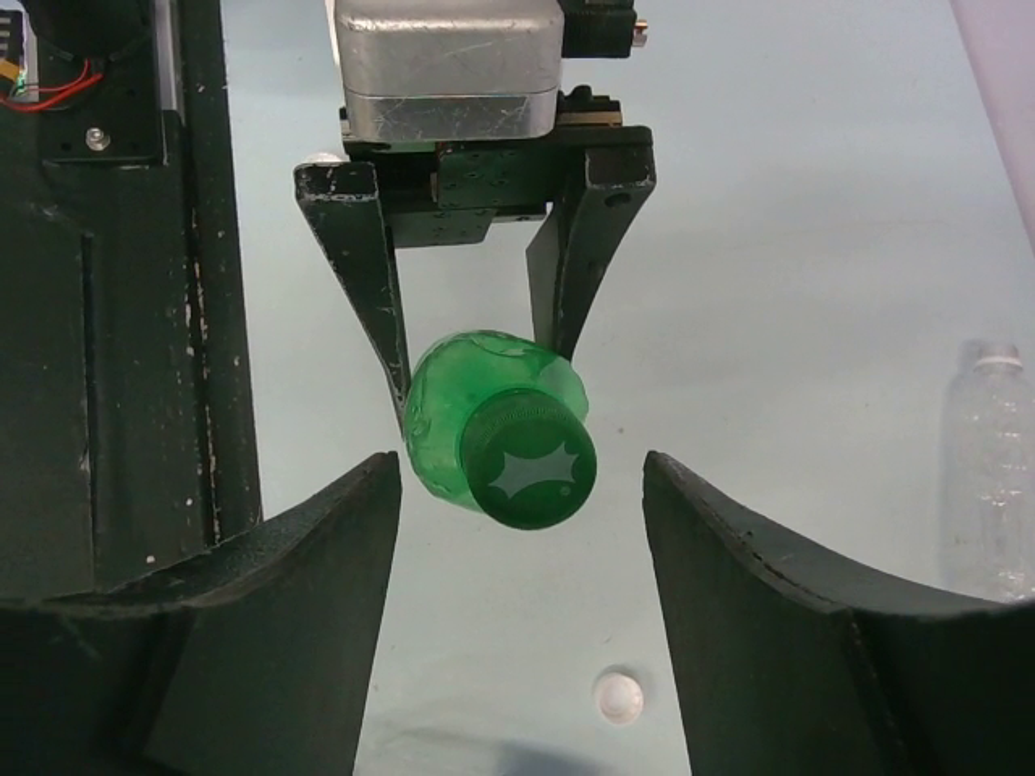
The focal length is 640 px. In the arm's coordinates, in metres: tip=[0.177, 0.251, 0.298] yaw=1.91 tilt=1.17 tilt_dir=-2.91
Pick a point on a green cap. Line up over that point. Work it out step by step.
Green cap: pixel (526, 451)
Going straight down, the gripper lands at: (519, 463)
Error right in the image ≈ -0.001 m
Error up in the image ≈ 0.001 m
Image right, in the arm's axes = (cos(yaw), sin(yaw)) = (cos(1.91), sin(1.91)) = (-0.333, 0.943)
Image up, in the arm's axes = (-sin(yaw), cos(yaw)) = (-0.943, -0.333)
Move = error right × image right + error up × image up = -0.001 × (-0.333, 0.943) + 0.001 × (-0.943, -0.333) = (-0.001, -0.001) m
New position = tip + move = (0.177, 0.251) + (-0.001, -0.001) = (0.176, 0.250) m
Length of the move = √((-0.001)² + (-0.001)²) = 0.001 m
Lined up before moving (within 0.02 m)? 0.001 < 0.02, so yes
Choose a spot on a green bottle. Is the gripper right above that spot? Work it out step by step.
Green bottle: pixel (497, 440)
Going straight down, the gripper lands at: (519, 463)
Error right in the image ≈ -0.007 m
Error up in the image ≈ 0.004 m
Image right, in the arm's axes = (cos(yaw), sin(yaw)) = (cos(1.91), sin(1.91)) = (-0.333, 0.943)
Image up, in the arm's axes = (-sin(yaw), cos(yaw)) = (-0.943, -0.333)
Move = error right × image right + error up × image up = -0.007 × (-0.333, 0.943) + 0.004 × (-0.943, -0.333) = (-0.001, -0.008) m
New position = tip + move = (0.177, 0.251) + (-0.001, -0.008) = (0.176, 0.243) m
Length of the move = √((-0.001)² + (-0.008)²) = 0.008 m
Lined up (within 0.02 m)? 0.008 < 0.02, so yes
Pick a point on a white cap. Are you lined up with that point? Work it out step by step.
White cap: pixel (620, 694)
Going straight down, the gripper lands at: (519, 463)
Error right in the image ≈ 0.134 m
Error up in the image ≈ -0.106 m
Image right, in the arm's axes = (cos(yaw), sin(yaw)) = (cos(1.91), sin(1.91)) = (-0.333, 0.943)
Image up, in the arm's axes = (-sin(yaw), cos(yaw)) = (-0.943, -0.333)
Move = error right × image right + error up × image up = 0.134 × (-0.333, 0.943) + (-0.106) × (-0.943, -0.333) = (0.055, 0.162) m
New position = tip + move = (0.177, 0.251) + (0.055, 0.162) = (0.232, 0.413) m
Length of the move = √(0.055² + 0.162²) = 0.171 m
Lined up (within 0.02 m)? 0.171 ≥ 0.02, so no
